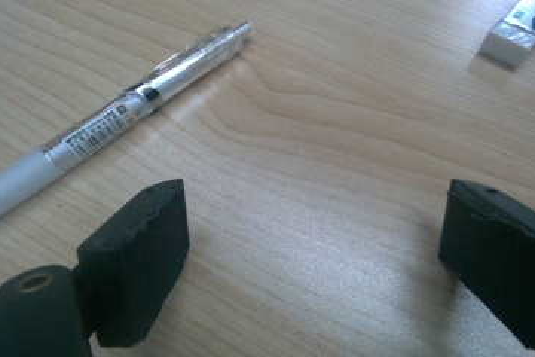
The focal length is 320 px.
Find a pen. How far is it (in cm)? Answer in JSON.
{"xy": [51, 159], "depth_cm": 10.8}
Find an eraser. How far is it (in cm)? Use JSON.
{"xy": [510, 40], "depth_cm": 13.2}
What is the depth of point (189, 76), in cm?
12.9
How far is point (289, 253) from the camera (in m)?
0.102
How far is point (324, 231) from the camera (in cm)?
10.5
